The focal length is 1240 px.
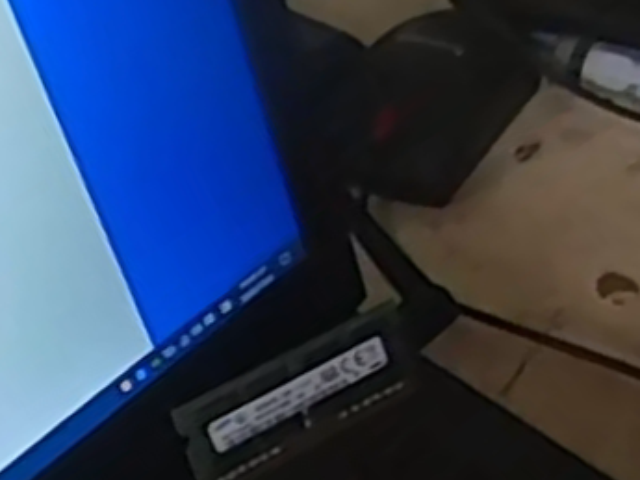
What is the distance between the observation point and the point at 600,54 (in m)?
0.459

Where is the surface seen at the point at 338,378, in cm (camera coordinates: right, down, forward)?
(0.5, 3.7, 32.8)

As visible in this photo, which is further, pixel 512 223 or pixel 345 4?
pixel 345 4

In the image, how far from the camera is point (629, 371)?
371 millimetres

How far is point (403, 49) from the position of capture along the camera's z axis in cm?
46.1

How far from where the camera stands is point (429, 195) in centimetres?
44.7

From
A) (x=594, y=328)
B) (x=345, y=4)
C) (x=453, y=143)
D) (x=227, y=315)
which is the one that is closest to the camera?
(x=227, y=315)

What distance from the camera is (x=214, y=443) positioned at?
0.316 meters

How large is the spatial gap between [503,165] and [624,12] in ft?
0.245

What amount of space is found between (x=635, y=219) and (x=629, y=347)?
50 millimetres

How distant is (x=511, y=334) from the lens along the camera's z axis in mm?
385

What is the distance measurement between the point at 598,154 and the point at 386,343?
0.158 meters

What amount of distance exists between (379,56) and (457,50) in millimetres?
31

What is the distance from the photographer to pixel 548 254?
414 mm

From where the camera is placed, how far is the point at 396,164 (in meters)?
0.448

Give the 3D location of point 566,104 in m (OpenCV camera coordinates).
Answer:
(0.092, -0.050, 0.462)

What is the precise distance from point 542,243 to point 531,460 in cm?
11.3

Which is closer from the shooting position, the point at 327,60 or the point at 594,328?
the point at 594,328

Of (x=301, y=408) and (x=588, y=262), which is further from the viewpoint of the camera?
(x=588, y=262)

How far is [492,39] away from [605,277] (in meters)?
0.104

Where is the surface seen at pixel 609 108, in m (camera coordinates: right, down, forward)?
(0.106, -0.048, 0.454)

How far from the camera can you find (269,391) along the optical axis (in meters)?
0.320

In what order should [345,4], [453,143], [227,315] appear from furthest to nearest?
[345,4] > [453,143] > [227,315]
